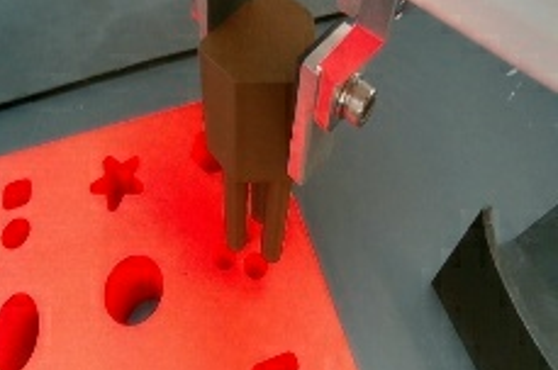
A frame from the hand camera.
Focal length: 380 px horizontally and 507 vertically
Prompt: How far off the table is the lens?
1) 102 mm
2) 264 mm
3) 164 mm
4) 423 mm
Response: 2)

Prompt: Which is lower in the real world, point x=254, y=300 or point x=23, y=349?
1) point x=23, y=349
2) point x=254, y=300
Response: 1)

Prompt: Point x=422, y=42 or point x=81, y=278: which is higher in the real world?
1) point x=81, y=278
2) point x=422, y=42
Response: 1)

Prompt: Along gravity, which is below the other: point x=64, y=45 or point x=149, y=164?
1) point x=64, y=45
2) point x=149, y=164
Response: 1)

